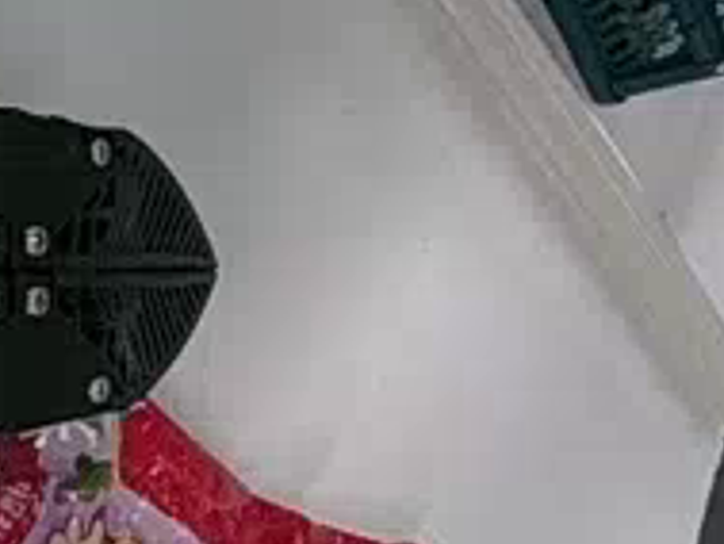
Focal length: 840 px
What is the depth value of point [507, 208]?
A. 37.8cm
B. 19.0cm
A.
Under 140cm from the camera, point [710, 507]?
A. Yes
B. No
B.
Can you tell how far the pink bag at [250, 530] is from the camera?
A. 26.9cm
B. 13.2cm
A.
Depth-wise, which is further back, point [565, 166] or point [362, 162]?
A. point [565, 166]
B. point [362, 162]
A.
